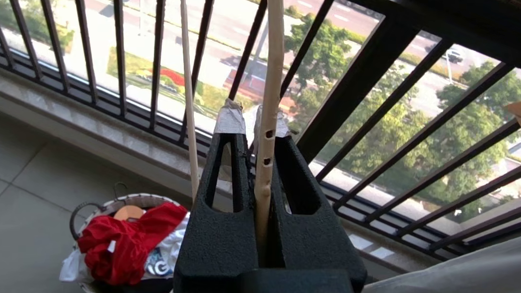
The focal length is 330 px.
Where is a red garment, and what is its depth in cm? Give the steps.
Position in the image: (117, 267)
Edge pixels: (100, 216), (151, 251)
Apparent span = sqrt((151 - 100)^2 + (251 - 216)^2) = 62 px
Real span: about 18.2 cm
Distance = focal length * real span / apparent span = 330 * 18.2 / 62 = 96.9 cm
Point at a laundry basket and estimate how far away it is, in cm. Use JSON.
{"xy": [143, 200], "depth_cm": 109.6}
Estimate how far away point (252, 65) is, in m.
0.897
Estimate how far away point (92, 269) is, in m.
0.898
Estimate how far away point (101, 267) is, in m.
0.897
